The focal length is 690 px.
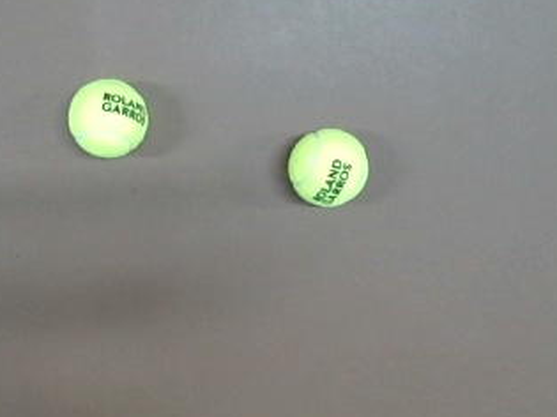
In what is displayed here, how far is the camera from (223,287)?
2.150 ft

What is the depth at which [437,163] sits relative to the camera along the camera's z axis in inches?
25.55

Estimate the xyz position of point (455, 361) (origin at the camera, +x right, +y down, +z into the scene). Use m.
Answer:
(0.172, 0.150, 0.685)

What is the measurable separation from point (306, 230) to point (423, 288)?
4.99 inches

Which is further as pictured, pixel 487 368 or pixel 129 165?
pixel 487 368

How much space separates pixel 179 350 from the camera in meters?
0.663

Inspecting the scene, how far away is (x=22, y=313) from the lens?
2.116ft

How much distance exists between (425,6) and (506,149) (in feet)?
0.496

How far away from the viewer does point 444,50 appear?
0.631m

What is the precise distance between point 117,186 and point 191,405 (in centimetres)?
23.0

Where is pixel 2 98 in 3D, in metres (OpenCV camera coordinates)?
(-0.253, -0.102, 0.609)

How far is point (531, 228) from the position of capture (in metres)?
0.666

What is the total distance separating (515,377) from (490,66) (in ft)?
0.994

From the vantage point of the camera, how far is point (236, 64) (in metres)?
0.620

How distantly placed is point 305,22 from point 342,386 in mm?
350

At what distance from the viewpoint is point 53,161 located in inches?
24.50

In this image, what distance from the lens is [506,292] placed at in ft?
2.217

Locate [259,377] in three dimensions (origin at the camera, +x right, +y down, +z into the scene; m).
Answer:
(-0.020, 0.167, 0.674)

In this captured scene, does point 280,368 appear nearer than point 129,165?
No

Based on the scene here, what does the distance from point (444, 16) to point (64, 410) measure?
521 millimetres

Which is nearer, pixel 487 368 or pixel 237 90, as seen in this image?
pixel 237 90
